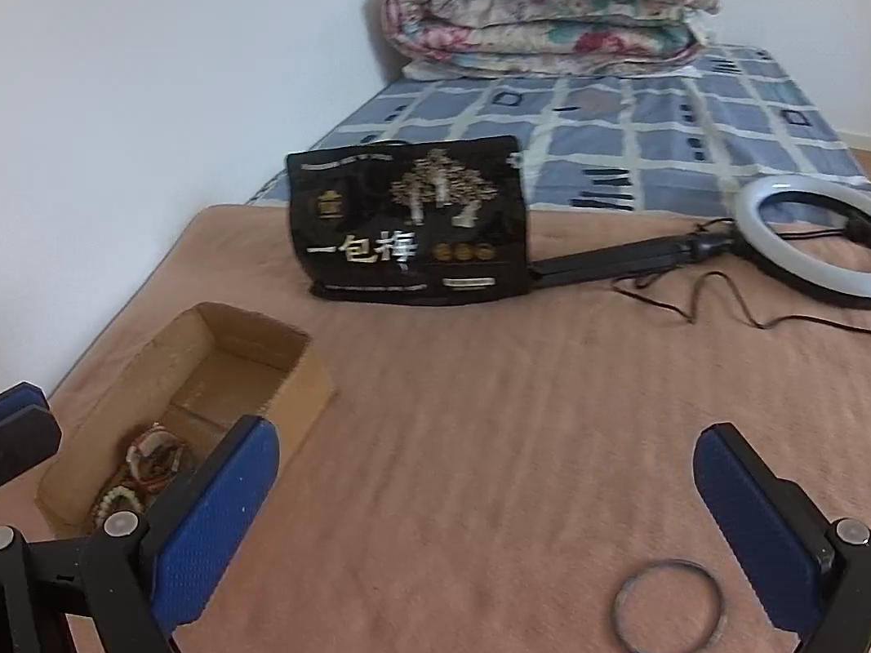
The black snack bag is approximately 0.158 m in width.
The estimated depth of the black snack bag from the camera is 0.473 m.
